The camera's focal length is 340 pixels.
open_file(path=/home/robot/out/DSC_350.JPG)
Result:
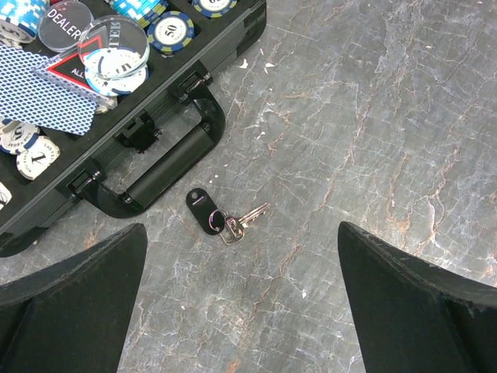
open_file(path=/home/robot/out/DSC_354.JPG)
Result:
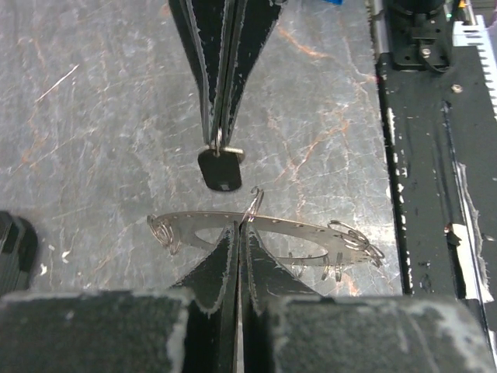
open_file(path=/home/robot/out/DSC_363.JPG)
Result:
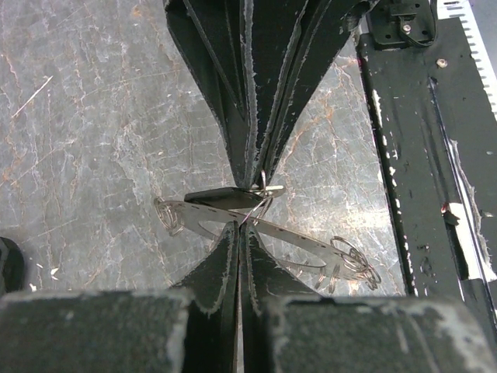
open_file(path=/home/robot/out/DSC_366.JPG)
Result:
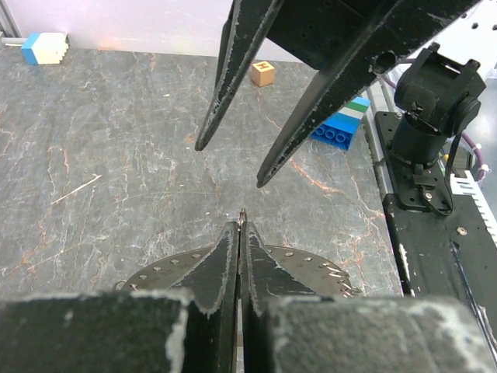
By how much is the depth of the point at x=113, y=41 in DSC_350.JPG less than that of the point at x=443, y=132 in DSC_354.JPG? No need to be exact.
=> 84 mm.
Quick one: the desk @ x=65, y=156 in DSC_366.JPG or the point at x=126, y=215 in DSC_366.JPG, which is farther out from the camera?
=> The desk @ x=65, y=156 in DSC_366.JPG.
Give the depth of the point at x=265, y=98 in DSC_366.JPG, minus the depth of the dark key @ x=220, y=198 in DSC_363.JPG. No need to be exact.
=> 415 mm.
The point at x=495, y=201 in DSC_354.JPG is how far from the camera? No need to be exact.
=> 331 mm.
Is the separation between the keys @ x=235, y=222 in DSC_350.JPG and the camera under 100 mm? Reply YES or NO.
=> NO.
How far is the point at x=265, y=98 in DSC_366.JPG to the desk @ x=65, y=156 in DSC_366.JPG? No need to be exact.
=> 327 mm.
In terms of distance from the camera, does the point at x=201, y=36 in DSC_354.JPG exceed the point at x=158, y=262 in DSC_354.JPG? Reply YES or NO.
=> NO.
